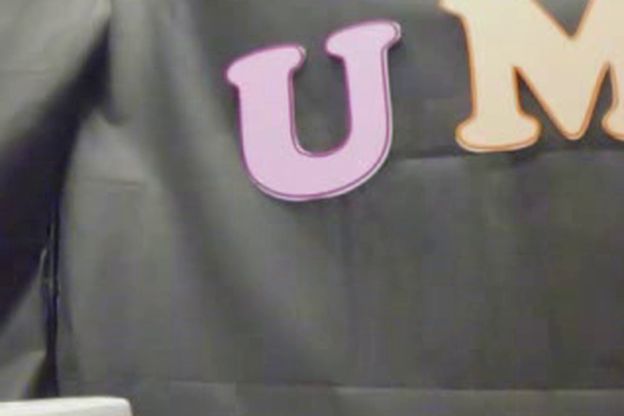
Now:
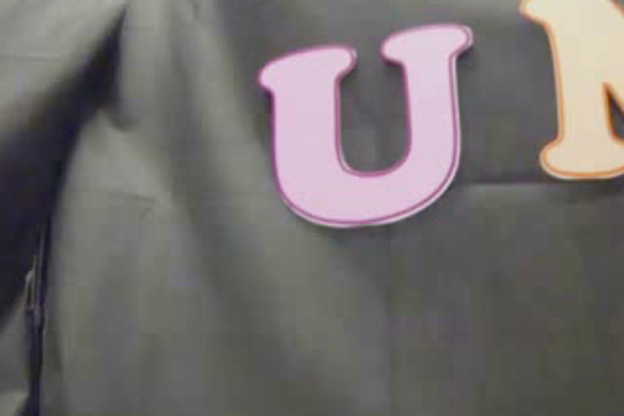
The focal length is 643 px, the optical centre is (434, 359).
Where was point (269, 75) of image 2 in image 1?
[234, 72]
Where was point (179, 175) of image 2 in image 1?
[164, 162]
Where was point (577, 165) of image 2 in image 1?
[489, 139]
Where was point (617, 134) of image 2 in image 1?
[524, 110]
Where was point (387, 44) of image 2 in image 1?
[329, 41]
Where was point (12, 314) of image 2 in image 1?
[31, 287]
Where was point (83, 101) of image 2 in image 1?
[80, 101]
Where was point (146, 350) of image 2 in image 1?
[144, 313]
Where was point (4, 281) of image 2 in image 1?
[23, 260]
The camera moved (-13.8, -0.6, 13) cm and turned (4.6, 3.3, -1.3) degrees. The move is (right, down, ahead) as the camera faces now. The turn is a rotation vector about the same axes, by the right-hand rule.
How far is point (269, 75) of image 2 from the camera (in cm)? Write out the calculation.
Same point in image 1: (234, 72)
Lens distortion: too large to triangulate
Estimated depth ≈ 85.8 cm
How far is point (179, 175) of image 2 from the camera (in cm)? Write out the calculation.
Same point in image 1: (164, 162)
Lens distortion: too large to triangulate
Estimated depth ≈ 88.8 cm
